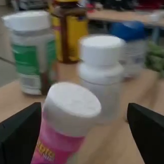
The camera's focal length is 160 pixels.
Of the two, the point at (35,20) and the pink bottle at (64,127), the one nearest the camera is the pink bottle at (64,127).
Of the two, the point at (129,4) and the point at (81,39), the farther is the point at (129,4).
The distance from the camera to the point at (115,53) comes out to 0.158 metres.
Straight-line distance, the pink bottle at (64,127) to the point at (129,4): 3.033 metres.
